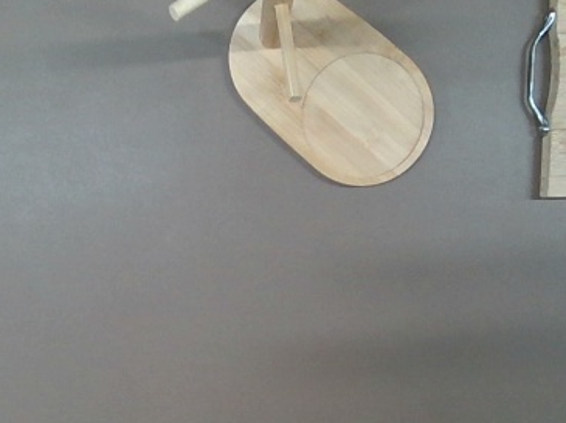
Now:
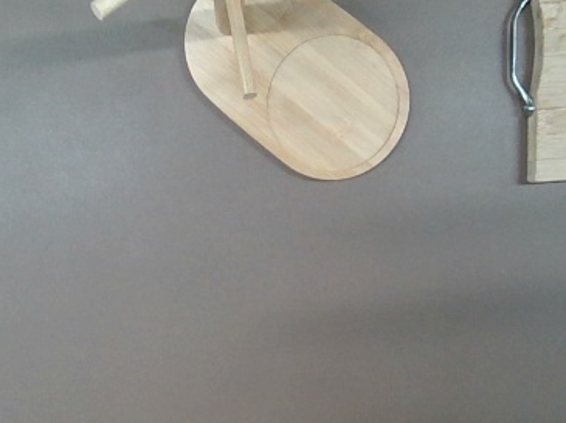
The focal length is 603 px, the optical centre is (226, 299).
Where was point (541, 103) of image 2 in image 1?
[555, 124]
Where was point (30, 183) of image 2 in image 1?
[77, 175]
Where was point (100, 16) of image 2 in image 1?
[176, 17]
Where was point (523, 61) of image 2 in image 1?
[540, 85]
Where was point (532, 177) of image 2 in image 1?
[544, 192]
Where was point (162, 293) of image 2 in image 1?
[193, 284]
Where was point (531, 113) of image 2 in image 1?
[545, 134]
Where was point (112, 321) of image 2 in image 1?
[145, 308]
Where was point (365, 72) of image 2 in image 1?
[393, 88]
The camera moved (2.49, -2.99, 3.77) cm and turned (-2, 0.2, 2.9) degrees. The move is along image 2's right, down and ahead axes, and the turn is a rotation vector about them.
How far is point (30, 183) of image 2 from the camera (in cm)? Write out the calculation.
In image 1: (77, 175)
Lens distortion: small
Without the rotation = (77, 175) rotated by (2, -0.2, -2.9) degrees = (67, 161)
Shift in x = 67 − 30 = 37 px
Pixels from centre = 67 − 226 = -159 px
Depth = (focal length × move right − pixels from centre × move ahead) ÷ shift = (603 × 2.49 − (-159) × 3.77) ÷ 37 = (1501.47 − (-599.43)) ÷ 37 = 2100.9 ÷ 37 = 56.8 cm
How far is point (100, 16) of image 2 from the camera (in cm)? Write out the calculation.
In image 1: (176, 17)
Lens distortion: small
Without the rotation = (176, 17) rotated by (2, -0.2, -2.9) degrees = (158, -6)
Shift in x = 158 − 100 = 58 px
Pixels from centre = 158 − 226 = -68 px
Depth = (focal length × move right − pixels from centre × move ahead) ÷ shift = (603 × 2.49 − (-68) × 3.77) ÷ 58 = (1501.47 − (-256.36)) ÷ 58 = 1757.83 ÷ 58 = 30.3 cm
